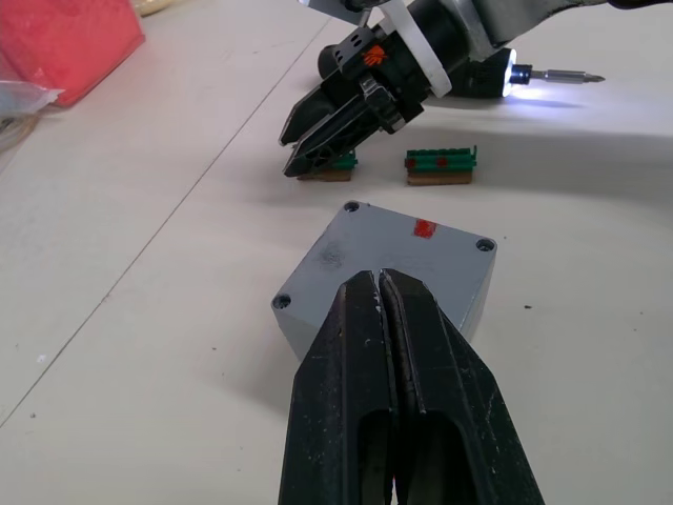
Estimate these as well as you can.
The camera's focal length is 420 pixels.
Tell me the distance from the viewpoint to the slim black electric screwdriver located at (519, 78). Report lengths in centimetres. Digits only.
33
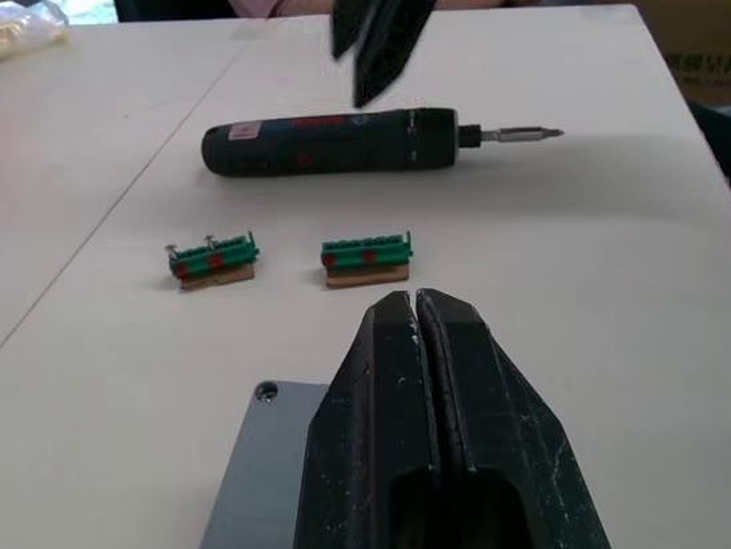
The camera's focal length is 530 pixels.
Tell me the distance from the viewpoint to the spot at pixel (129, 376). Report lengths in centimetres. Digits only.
25
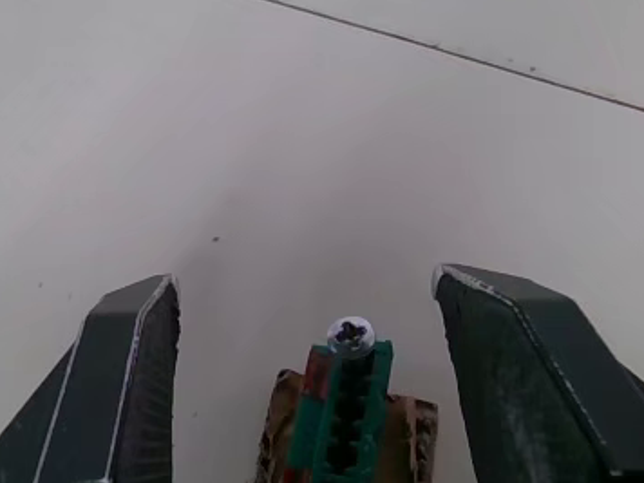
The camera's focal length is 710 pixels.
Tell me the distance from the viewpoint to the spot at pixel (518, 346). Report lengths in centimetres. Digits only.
8
